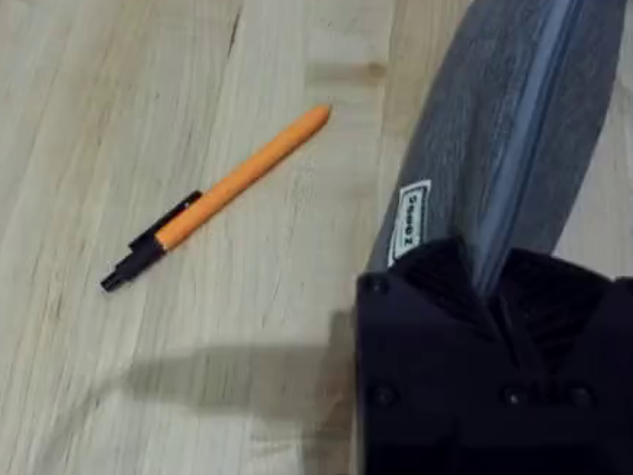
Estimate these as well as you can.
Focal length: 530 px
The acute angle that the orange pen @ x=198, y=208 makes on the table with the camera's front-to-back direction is 50 degrees.
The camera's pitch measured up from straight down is 17 degrees.
